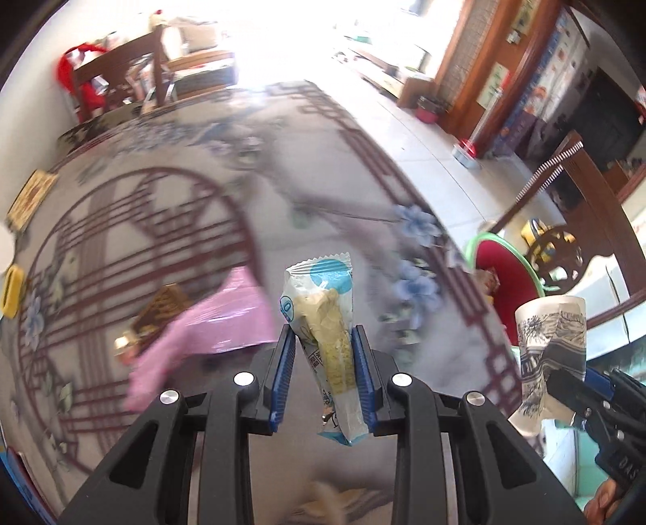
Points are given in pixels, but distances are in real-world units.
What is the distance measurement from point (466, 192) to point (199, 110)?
1747 mm

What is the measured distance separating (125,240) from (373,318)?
0.30 m

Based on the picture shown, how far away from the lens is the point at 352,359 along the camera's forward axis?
0.10m

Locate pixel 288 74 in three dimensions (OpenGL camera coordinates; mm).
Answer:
(-392, 2251, -2146)

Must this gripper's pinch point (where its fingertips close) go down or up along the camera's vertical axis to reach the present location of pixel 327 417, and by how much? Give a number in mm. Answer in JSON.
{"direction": "down", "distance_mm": 30}

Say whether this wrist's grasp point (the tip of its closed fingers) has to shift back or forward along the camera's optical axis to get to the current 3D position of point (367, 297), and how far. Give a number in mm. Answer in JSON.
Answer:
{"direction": "forward", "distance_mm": 110}

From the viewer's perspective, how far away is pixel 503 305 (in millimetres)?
468

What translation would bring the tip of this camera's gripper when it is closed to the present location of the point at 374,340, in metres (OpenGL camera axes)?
(0.048, -0.029, -0.091)

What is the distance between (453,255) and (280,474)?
0.30m

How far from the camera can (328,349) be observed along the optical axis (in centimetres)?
9.7

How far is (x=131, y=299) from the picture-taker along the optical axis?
204 mm

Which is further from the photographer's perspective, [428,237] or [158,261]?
[428,237]

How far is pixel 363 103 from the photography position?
1.93m

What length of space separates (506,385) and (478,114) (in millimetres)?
2334

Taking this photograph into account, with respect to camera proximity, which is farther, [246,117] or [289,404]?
[246,117]

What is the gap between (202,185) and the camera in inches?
11.02

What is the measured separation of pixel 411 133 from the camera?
1.78 m

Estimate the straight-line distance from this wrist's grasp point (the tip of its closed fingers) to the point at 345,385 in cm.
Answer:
3.6

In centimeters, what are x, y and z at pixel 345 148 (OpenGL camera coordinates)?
(3.3, 19.0, -34.5)

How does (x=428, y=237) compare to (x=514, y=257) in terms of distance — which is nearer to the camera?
(x=428, y=237)

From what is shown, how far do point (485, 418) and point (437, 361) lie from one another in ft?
0.60

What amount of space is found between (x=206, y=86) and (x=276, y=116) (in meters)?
1.75

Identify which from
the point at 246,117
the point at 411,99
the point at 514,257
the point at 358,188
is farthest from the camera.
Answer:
the point at 411,99

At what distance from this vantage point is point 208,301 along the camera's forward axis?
17.3 cm

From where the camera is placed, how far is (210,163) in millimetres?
300

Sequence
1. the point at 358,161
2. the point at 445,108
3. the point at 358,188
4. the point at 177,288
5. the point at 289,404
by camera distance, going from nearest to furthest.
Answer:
1. the point at 289,404
2. the point at 177,288
3. the point at 358,188
4. the point at 358,161
5. the point at 445,108

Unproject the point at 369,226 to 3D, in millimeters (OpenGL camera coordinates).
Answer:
(53, 53, -280)
